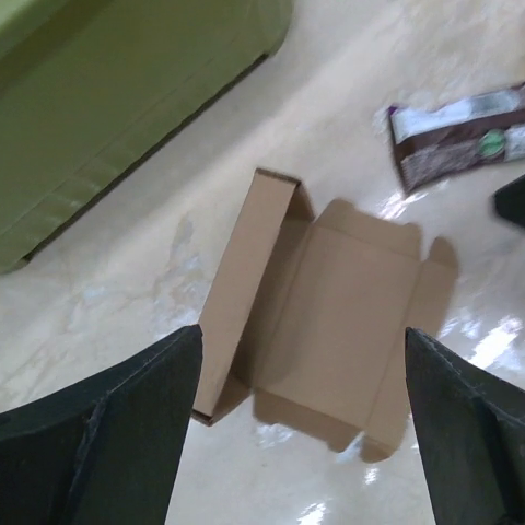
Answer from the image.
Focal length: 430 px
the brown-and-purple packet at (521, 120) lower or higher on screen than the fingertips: higher
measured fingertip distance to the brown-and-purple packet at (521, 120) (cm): 22.1
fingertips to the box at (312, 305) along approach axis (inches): 3.8
